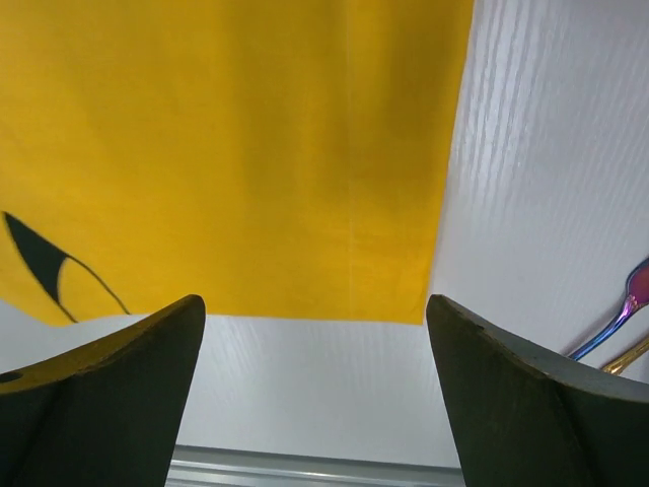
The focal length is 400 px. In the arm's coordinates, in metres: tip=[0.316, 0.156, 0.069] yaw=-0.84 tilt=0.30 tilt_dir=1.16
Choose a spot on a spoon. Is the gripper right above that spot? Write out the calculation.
Spoon: at (636, 296)
Going straight down, the gripper lands at: (330, 225)
Error right in the picture ≈ 0.156 m
Error up in the picture ≈ -0.030 m
Picture right, in the arm's axes = (cos(yaw), sin(yaw)) = (cos(-0.84), sin(-0.84)) = (0.667, -0.745)
Picture up, in the arm's axes = (-sin(yaw), cos(yaw)) = (0.745, 0.667)
Move = error right × picture right + error up × picture up = 0.156 × (0.667, -0.745) + (-0.030) × (0.745, 0.667) = (0.082, -0.136) m
Target = tip + move = (0.316, 0.156) + (0.082, -0.136) = (0.398, 0.020) m
Distance to move = √(0.082² + (-0.136)²) = 0.159 m
Lined up (within 0.02 m)? 0.159 ≥ 0.02, so no
